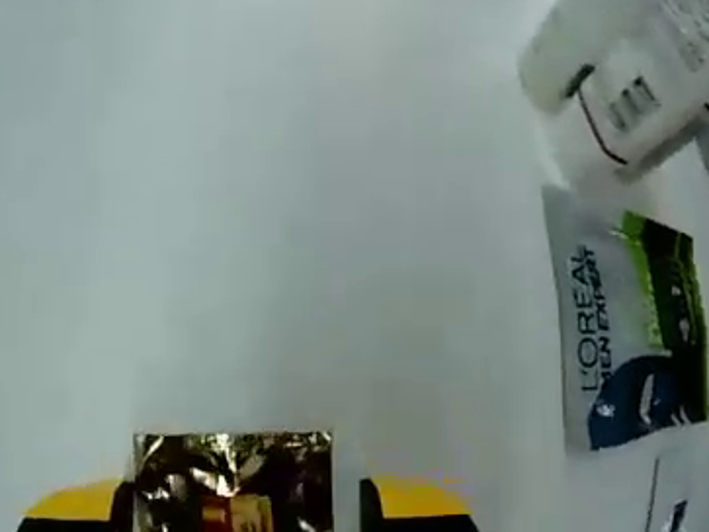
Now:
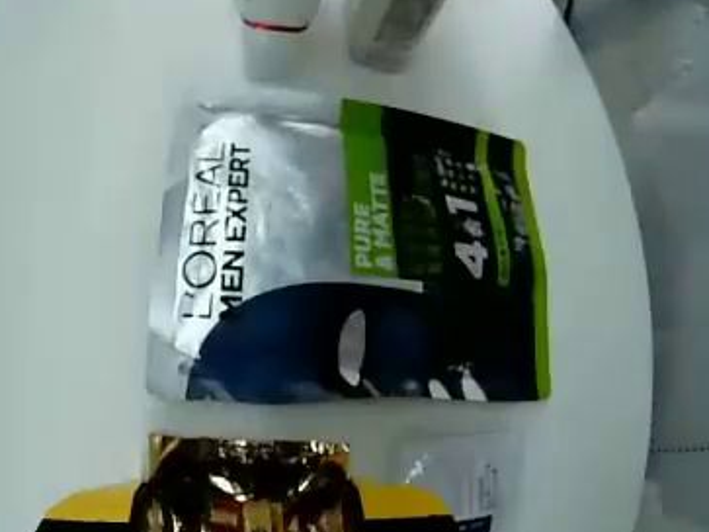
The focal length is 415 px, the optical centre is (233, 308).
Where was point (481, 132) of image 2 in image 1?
[675, 230]
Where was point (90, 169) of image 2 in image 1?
[508, 259]
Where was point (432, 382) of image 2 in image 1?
[673, 415]
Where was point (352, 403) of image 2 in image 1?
[647, 436]
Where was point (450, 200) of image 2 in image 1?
[673, 289]
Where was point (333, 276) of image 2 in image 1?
[643, 352]
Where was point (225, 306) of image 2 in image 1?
[605, 379]
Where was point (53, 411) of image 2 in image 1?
[507, 487]
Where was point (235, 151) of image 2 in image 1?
[589, 254]
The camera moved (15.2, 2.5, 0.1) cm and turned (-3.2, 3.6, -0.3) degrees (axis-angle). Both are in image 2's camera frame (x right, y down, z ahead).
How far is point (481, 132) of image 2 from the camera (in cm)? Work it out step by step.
In image 1: (675, 230)
Lens distortion: too large to triangulate
Depth ≈ 15.0 cm
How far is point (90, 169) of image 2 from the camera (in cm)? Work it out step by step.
In image 1: (508, 259)
Lens distortion: too large to triangulate
Depth ≈ 14.1 cm
